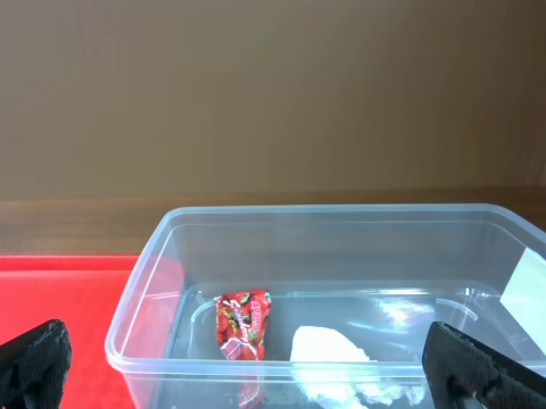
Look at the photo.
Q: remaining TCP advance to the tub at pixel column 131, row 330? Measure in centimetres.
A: Approx. 10.0 cm.
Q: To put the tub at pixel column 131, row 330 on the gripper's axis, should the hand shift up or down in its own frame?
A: Down.
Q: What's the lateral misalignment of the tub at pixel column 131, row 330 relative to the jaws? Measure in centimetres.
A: 7.1 cm to the left.
